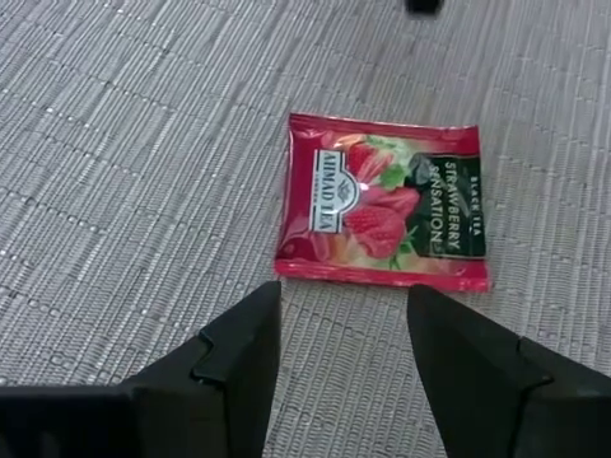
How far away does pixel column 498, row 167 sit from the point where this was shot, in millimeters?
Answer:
Somewhere near 173 mm.
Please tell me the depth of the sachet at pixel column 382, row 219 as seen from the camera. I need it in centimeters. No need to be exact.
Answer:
Its depth is about 16 cm.
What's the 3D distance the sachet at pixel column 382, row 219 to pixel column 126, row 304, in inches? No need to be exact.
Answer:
About 4 in apart.
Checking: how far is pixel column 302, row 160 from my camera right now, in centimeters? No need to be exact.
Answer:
Its depth is about 16 cm.
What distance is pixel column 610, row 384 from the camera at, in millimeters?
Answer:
59 mm, roughly.
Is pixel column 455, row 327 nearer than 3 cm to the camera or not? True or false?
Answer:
false
